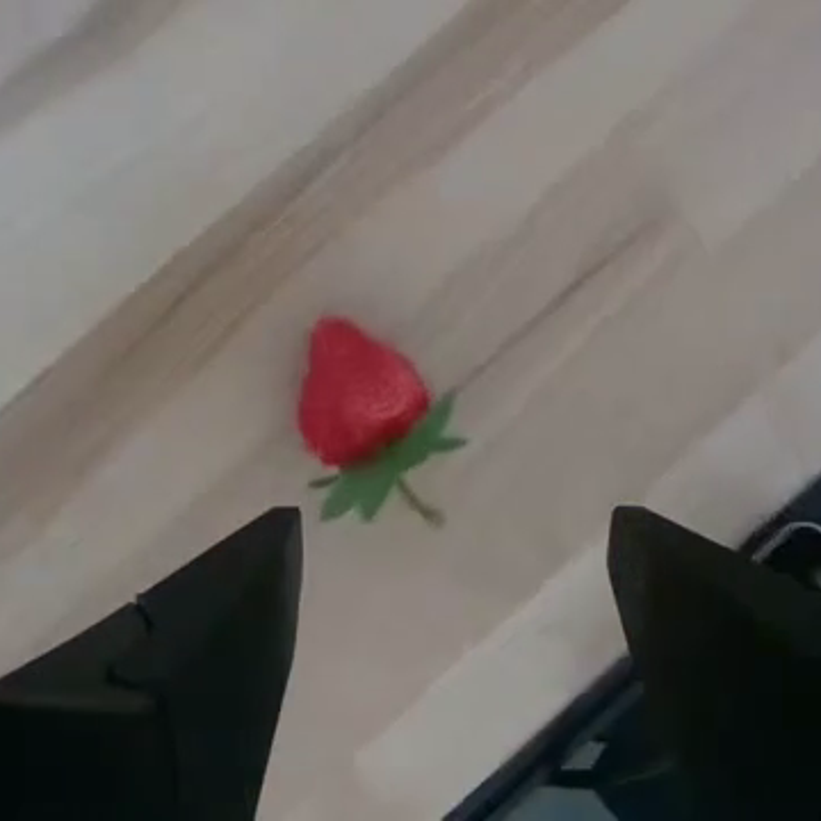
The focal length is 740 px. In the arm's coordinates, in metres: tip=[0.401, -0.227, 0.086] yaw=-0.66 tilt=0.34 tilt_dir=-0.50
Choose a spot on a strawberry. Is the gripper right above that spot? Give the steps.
Strawberry: at (359, 400)
Spot straight below the gripper: (354, 430)
Gap right in the picture: about 0.001 m
Gap up in the picture: about 0.006 m
Picture right, in the arm's axes = (cos(yaw), sin(yaw)) = (cos(-0.66), sin(-0.66)) = (0.790, -0.613)
Picture up, in the arm's axes = (-sin(yaw), cos(yaw)) = (0.613, 0.790)
Move = gap right * picture right + gap up * picture up = 0.001 * (0.790, -0.613) + 0.006 * (0.613, 0.790) = (0.004, 0.004) m
Target = tip + move = (0.401, -0.227) + (0.004, 0.004) = (0.405, -0.223) m
Distance to move = sqrt(0.004^2 + 0.004^2) = 0.006 m
Lined up (within 0.02 m)? 0.006 < 0.02, so yes
